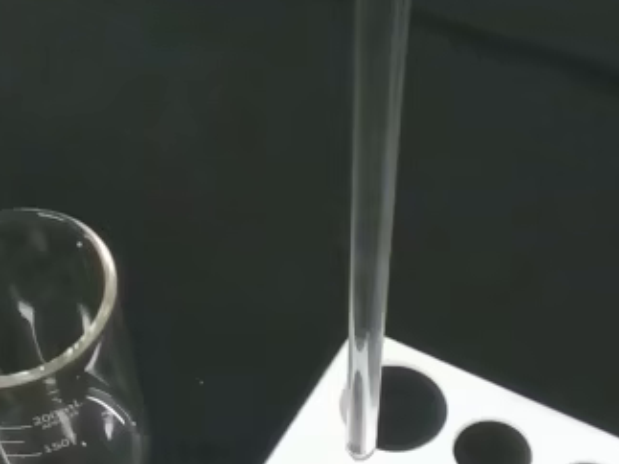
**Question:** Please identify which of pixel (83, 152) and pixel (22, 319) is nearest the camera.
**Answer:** Pixel (22, 319).

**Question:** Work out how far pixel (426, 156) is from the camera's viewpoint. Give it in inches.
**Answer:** 20.7 in.

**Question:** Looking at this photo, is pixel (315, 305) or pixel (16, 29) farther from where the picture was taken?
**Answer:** Pixel (16, 29).

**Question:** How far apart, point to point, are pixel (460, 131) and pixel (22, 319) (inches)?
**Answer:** 8.9 in.

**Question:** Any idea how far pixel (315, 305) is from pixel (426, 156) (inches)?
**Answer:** 3.8 in.

